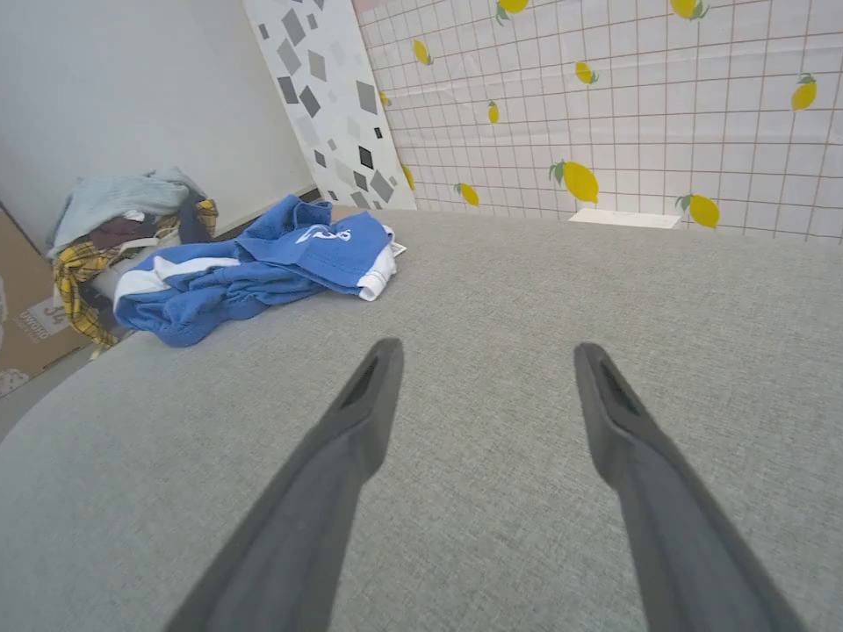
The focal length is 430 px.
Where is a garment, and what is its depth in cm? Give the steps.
Pixel: (201, 283)
Edges: (114, 301), (389, 233)
Span in pixels = √((389 - 114)² + (301 - 233)²) = 283 px
Physical span ≈ 25.4 cm
Depth = focal length · physical span / span in pixels = 430 · 25.4 / 283 = 38.6 cm
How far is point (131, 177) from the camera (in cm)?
124.4
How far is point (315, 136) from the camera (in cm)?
145.7
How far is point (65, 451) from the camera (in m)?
0.31
